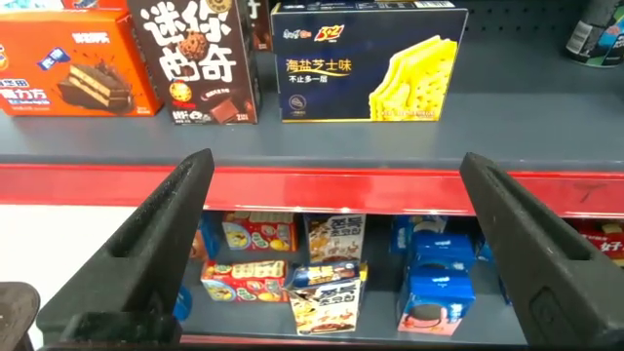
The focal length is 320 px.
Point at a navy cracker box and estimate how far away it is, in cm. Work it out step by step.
Pixel: (366, 63)
Edge pixels: (275, 63), (455, 61)
Size in pixels = sqrt((455 - 275)^2 + (63 - 61)^2) = 180 px
Physical size: about 16.1 cm
Distance = focal length * physical size / size in pixels = 320 * 16.1 / 180 = 28.6 cm
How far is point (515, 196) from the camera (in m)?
0.098
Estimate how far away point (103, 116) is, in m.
0.343
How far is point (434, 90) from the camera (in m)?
0.307
